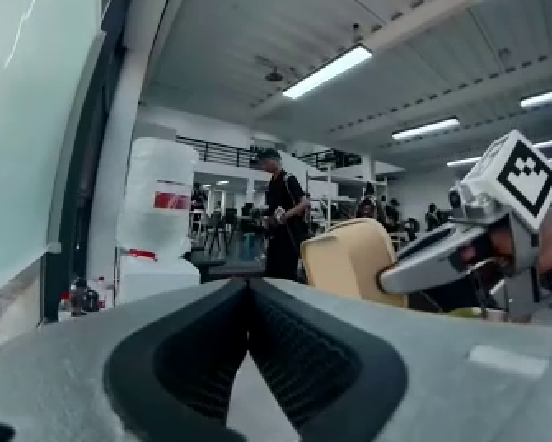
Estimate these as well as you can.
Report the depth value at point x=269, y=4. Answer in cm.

164.4 cm

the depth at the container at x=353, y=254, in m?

0.243 m

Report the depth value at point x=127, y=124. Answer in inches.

75.3 in

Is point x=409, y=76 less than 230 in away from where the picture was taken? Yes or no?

yes

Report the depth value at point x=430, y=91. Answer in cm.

313.6 cm

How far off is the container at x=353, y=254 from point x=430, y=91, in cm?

415.0 cm

